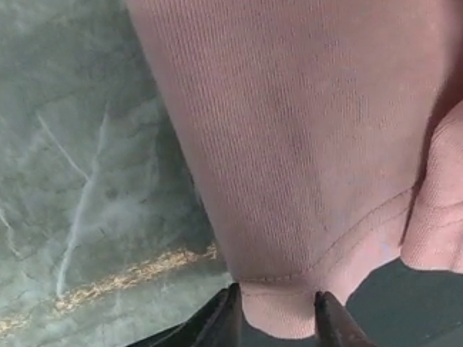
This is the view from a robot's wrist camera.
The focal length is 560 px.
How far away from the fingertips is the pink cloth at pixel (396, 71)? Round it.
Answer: Around 7 centimetres, I'd say.
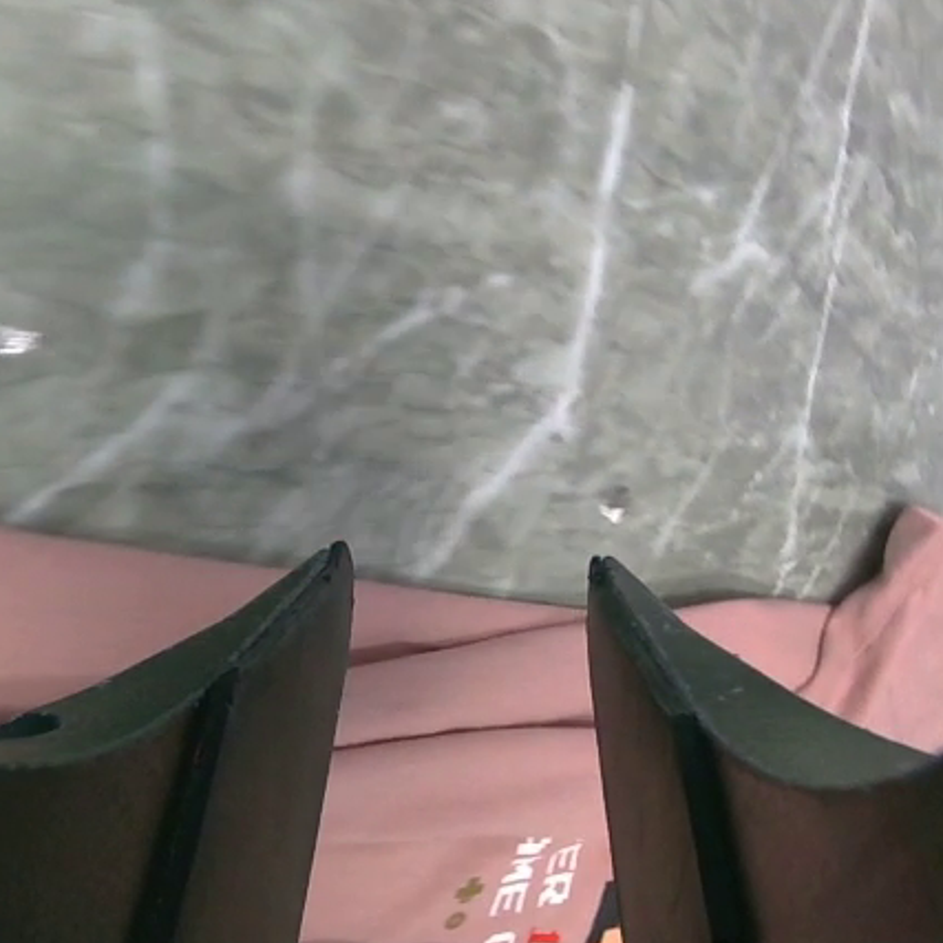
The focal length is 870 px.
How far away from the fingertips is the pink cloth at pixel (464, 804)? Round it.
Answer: Around 16 centimetres, I'd say.
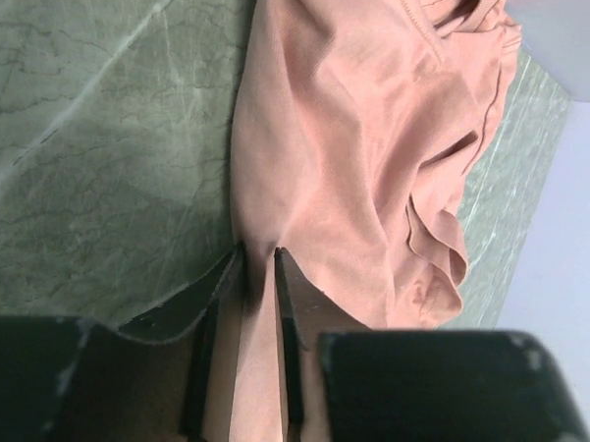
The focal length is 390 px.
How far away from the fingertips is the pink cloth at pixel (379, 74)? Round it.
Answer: Around 9 centimetres, I'd say.
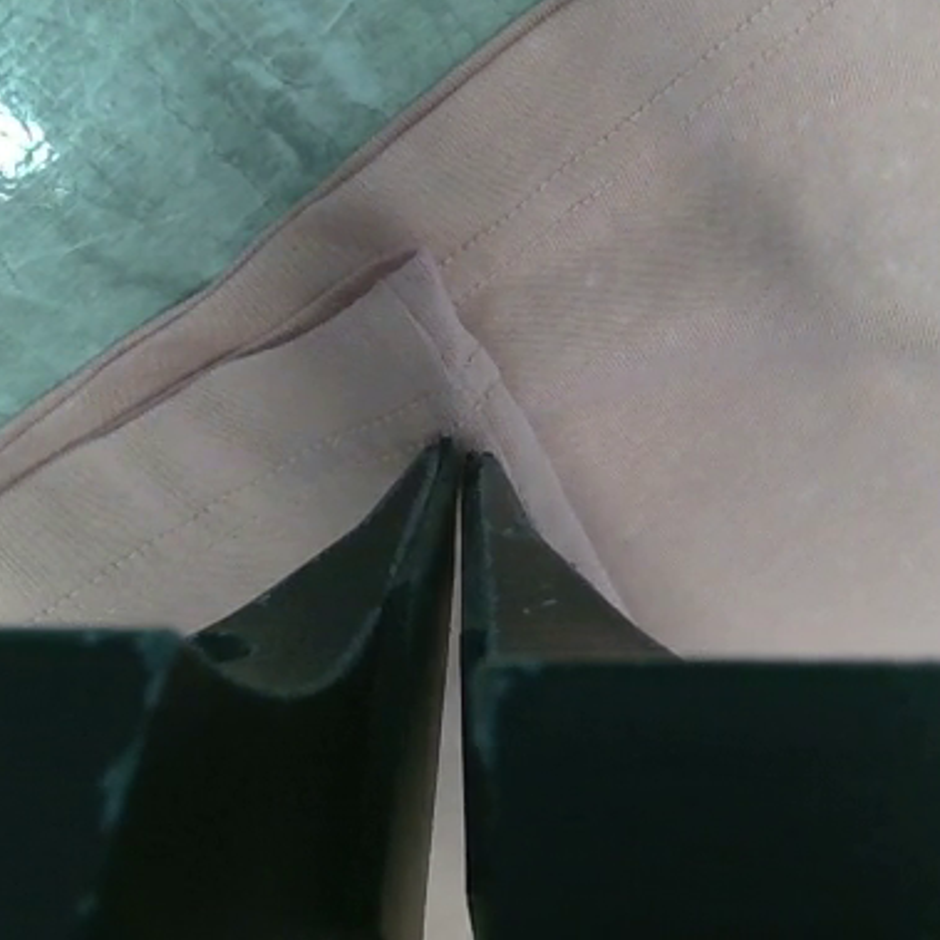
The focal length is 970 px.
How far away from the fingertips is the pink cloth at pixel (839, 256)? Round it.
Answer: Around 8 centimetres, I'd say.
